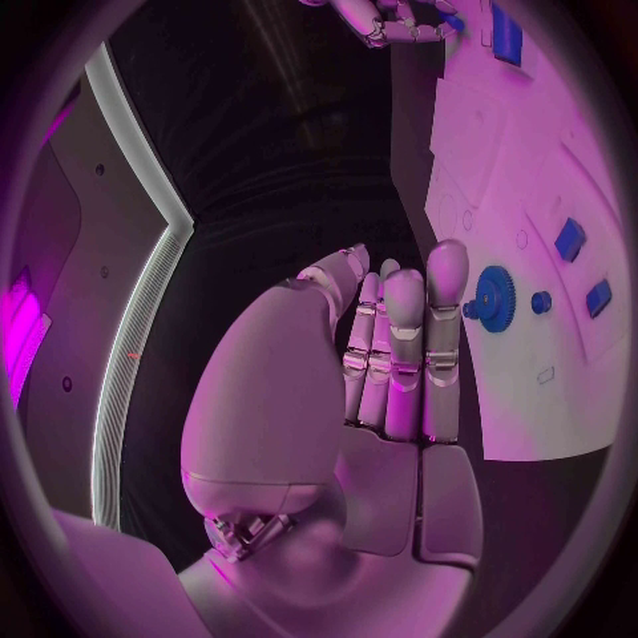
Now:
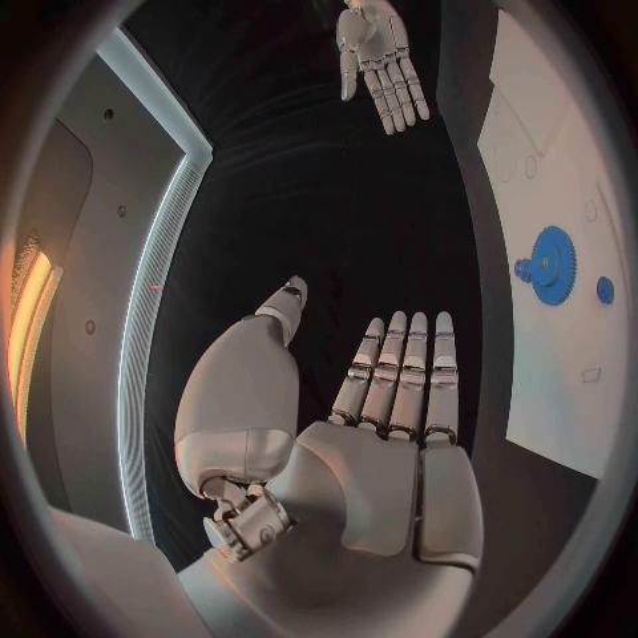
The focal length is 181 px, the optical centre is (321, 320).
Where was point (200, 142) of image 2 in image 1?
[182, 215]
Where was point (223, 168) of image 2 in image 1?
[204, 241]
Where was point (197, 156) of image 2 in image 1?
[179, 228]
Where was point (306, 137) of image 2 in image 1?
[279, 216]
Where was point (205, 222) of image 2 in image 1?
[184, 294]
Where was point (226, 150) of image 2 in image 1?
[207, 225]
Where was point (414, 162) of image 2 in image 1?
[375, 232]
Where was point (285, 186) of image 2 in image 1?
[260, 264]
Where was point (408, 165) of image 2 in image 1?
[371, 235]
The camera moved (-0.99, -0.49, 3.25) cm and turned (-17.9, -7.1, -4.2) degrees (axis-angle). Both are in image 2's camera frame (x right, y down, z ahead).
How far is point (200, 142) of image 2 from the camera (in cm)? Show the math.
In image 1: (182, 215)
Lens distortion: too large to triangulate
Depth by eye ≈ 103.2 cm
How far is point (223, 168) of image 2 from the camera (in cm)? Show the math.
In image 1: (204, 241)
Lens distortion: too large to triangulate
Depth by eye ≈ 103.4 cm
